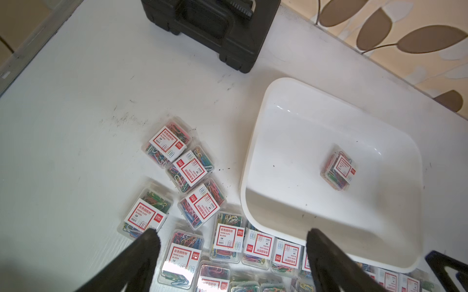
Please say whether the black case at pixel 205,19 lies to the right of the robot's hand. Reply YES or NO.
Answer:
NO
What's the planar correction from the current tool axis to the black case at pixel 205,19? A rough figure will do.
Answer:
Left by 5 cm; up by 15 cm
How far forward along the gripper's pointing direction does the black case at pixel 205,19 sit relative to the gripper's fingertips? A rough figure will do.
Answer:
Roughly 32 cm
